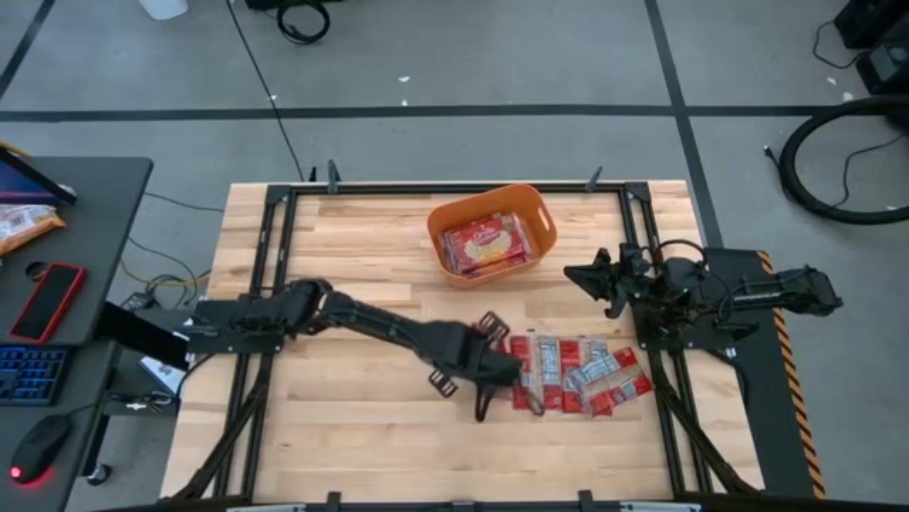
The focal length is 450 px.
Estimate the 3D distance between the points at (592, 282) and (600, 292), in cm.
2.6
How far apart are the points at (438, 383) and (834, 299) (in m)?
0.759
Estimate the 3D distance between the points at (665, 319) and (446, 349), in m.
0.507
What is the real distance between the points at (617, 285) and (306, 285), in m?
0.526
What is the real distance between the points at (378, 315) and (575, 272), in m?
0.387
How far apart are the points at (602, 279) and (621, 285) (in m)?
0.043
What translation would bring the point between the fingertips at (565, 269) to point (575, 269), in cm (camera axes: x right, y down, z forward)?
2.0, 0.0, 0.4
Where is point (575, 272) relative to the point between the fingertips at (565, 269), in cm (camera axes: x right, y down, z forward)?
1.5, 0.5, -1.5
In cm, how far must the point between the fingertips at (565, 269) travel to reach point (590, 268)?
4.8
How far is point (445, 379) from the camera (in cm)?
85.5
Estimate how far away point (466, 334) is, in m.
0.703
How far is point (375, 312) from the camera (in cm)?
68.4
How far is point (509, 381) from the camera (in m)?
0.719
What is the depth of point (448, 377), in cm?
85.4
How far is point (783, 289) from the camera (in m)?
0.823
